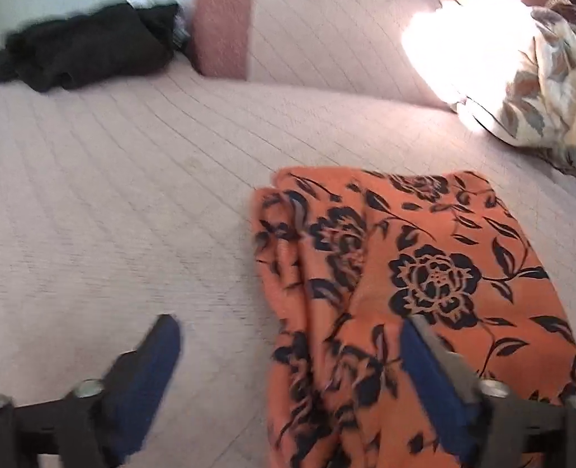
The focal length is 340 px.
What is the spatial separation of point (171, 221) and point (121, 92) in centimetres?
25.9

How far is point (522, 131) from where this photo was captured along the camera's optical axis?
44.9 centimetres

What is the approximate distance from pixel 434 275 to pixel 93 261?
249mm

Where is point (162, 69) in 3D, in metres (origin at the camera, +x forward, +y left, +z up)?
(0.459, 0.193, 0.252)

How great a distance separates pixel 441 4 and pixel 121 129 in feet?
1.927

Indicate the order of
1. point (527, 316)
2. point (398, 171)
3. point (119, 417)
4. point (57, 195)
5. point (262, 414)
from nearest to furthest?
point (119, 417)
point (262, 414)
point (527, 316)
point (57, 195)
point (398, 171)

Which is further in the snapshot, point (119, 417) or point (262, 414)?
point (262, 414)

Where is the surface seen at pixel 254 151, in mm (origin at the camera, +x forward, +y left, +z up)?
(364, 37, 89)

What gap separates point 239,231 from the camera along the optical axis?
11.17 inches

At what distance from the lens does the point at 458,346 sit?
0.181 meters

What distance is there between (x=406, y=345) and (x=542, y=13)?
683 mm

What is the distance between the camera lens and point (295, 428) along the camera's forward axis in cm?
14.6

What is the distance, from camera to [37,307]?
0.640 feet

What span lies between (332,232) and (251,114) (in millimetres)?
274

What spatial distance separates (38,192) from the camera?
0.268 metres

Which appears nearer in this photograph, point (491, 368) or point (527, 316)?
point (491, 368)

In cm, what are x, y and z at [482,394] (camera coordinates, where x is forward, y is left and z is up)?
(6.9, -4.8, -4.0)

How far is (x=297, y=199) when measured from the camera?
22.5 centimetres

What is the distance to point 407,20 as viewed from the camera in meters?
0.496

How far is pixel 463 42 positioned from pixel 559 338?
534 mm

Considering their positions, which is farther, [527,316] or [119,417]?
[527,316]

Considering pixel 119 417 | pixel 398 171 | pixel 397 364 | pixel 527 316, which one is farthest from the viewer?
pixel 398 171

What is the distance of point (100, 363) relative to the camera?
0.603ft
